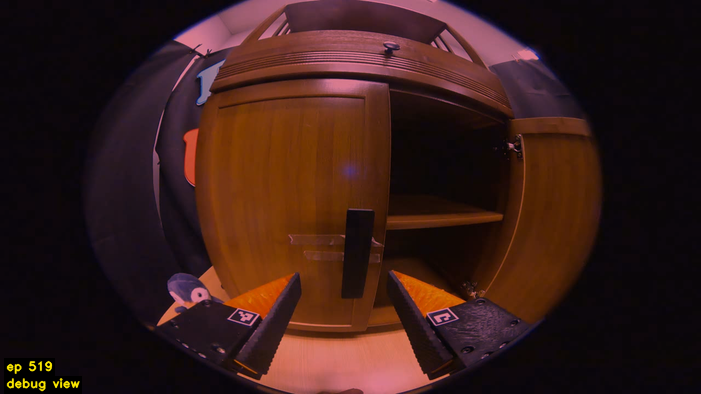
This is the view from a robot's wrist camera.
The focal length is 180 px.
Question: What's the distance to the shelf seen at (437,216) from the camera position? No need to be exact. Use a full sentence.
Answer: The shelf seen at (437,216) sits 26 cm from the camera.

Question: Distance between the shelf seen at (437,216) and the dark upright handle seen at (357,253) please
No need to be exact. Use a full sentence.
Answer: The vector from the shelf seen at (437,216) to the dark upright handle seen at (357,253) has a length of 15 cm.

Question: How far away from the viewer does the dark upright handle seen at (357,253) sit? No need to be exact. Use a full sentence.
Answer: The z-distance from the camera to the dark upright handle seen at (357,253) is 21 cm.

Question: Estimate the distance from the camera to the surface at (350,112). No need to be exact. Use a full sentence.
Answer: The estimated depth of the surface at (350,112) from the camera is 19 cm.

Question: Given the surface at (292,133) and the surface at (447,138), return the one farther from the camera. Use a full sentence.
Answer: In terms of distance to the camera, between the surface at (292,133) and the surface at (447,138) the larger belongs to the surface at (447,138).

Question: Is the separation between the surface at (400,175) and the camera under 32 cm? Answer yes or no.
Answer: no

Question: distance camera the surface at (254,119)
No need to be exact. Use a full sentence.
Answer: The range from the camera to the surface at (254,119) is 18 cm.

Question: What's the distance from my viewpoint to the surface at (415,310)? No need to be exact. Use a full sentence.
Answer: The z-distance from the camera to the surface at (415,310) is 8 cm.

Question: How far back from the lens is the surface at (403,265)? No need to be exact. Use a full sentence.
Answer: The scene depth at the surface at (403,265) is 56 cm.

